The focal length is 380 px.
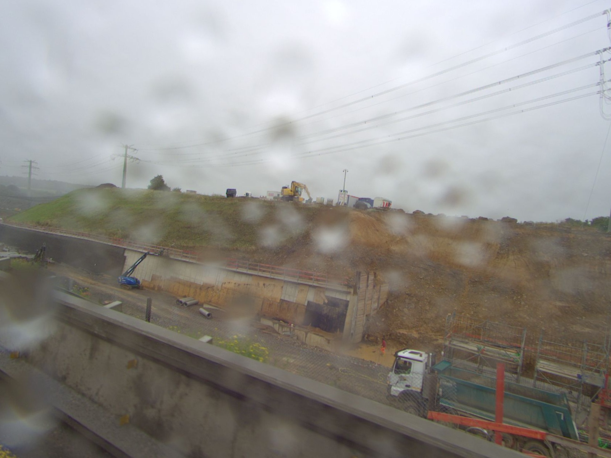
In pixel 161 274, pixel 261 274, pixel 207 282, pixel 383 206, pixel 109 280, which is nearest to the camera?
pixel 261 274

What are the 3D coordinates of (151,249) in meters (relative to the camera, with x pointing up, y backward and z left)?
(-3.41, -64.37, 26.69)

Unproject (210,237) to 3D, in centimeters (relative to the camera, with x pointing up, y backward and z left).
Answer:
(-136, -6138, 1554)

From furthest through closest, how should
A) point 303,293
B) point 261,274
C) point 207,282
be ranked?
point 207,282 → point 261,274 → point 303,293

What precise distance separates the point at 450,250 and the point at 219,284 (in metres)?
32.3

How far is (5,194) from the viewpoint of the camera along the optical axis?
38.2ft

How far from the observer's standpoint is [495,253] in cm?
5072

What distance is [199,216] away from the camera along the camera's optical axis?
71228 millimetres

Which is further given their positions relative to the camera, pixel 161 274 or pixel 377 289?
pixel 161 274

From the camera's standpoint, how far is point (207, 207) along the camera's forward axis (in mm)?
73802

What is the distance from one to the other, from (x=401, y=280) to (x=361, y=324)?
10.0 m

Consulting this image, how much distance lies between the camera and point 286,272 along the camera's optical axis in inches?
1696

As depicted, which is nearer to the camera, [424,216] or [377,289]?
[377,289]

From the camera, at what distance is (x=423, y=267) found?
5208cm

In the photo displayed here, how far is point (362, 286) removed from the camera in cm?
4123

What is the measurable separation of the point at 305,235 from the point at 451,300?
67.6 ft

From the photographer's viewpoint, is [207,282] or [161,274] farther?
[161,274]

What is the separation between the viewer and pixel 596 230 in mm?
54213

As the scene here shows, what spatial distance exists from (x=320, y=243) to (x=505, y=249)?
80.4 feet

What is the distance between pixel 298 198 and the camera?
226ft

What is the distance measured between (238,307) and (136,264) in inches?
793

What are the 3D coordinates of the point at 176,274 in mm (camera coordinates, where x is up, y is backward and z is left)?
(-6512, -55233, 19166)

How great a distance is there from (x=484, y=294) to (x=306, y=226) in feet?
81.0
